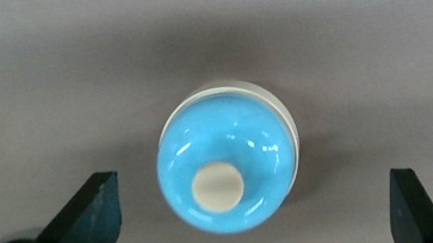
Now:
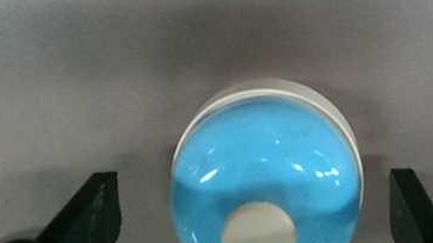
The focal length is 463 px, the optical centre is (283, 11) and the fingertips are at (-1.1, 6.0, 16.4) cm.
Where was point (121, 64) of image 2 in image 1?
[121, 71]
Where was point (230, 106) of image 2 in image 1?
[201, 99]
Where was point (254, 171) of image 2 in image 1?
[217, 144]
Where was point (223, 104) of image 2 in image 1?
[196, 98]
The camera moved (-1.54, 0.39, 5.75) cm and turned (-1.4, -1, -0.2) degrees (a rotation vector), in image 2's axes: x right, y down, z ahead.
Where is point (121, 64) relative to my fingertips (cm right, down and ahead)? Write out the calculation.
Same point in image 1: (121, 71)
Lens distortion: small
With the camera's turn undone = (121, 71) rotated by (1.4, 1, 0.2) degrees = (130, 59)
Disparity in x = 130 - 121 = 9 px, too small to triangulate
Estimated depth ≈ 16.0 cm
Right of the camera = (x - centre x) * depth / focal length = (121 - 283) * 16.0 / 463 = -5.6 cm
Down from the camera = (y - centre y) * depth / focal length = (64 - 11) * 16.0 / 463 = 1.8 cm
From the fingertips = (right, down, depth) - fingertips = (-5.6, 1.8, 16.0) - (-1.1, 6.0, 16.4) = (-4.5, -4.2, -0.4) cm
Between the fingers? no
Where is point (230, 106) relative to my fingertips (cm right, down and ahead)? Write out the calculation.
Same point in image 1: (201, 99)
Lens distortion: small
With the camera's turn undone = (201, 99) rotated by (1.4, 1, 0.2) degrees = (209, 87)
Disparity in x = 209 - 230 = -21 px
Pixels from centre = 209 - 283 = -74 px
Depth = (focal length * move right - pixels from centre * move ahead) / disparity = (463 * (-1.54) - (-74) * 5.75) / (-21) = (-713.02 - (-425.5)) / (-21) = -287.52 / (-21) = 13.7 cm
Right of the camera = (x - centre x) * depth / focal length = (230 - 283) * 13.7 / 463 = -1.6 cm
Down from the camera = (y - centre y) * depth / focal length = (106 - 11) * 13.7 / 463 = 2.8 cm
From the fingertips = (right, down, depth) - fingertips = (-1.6, 2.8, 13.7) - (-1.1, 6.0, 16.4) = (-0.5, -3.2, -2.7) cm
Between the fingers? no
